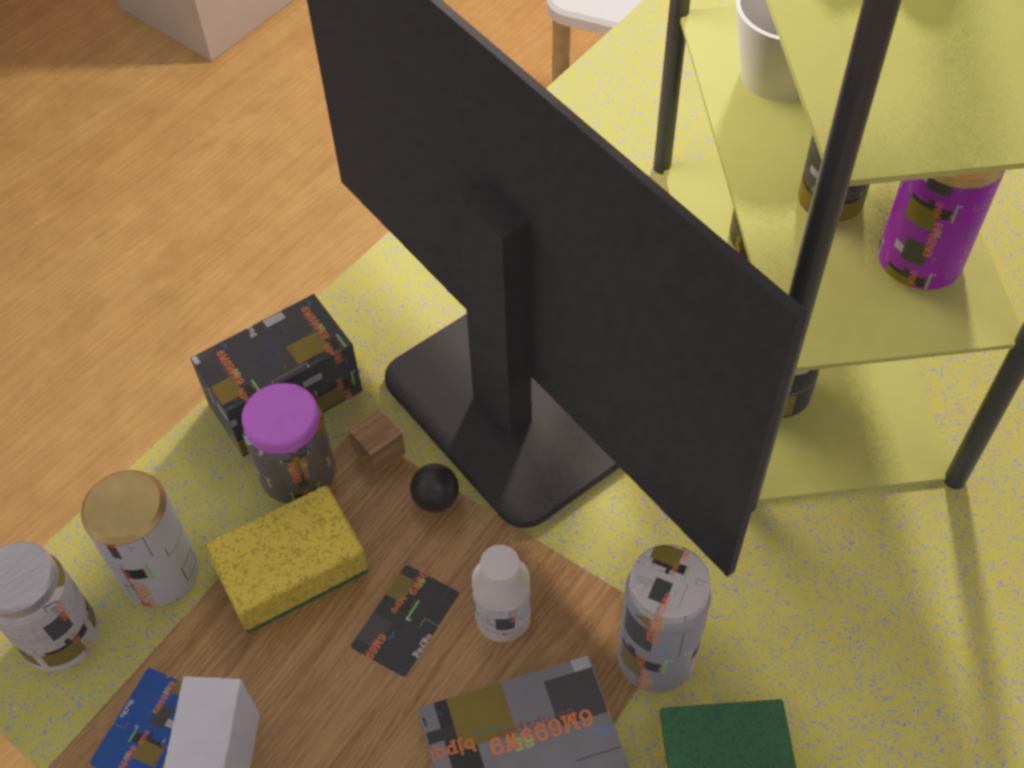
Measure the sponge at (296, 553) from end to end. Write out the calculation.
Actual size ~ 11.2 cm
Endpoints: (225, 589), (350, 527)
Apparent size = sqrt((350 - 225)**2 + (589 - 527)**2) = 140 px
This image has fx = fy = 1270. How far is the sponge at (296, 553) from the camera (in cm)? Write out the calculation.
Distance from the camera = focal length * actual size / apparent size = 1270 * 11.2 / 140 = 101.6 cm
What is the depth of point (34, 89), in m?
2.49
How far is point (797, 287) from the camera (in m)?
0.85
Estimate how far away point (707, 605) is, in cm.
91.7
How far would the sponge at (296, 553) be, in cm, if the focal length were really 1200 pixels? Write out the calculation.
Distance from the camera = focal length * actual size / apparent size = 1200 * 11.2 / 140 = 96.0 cm
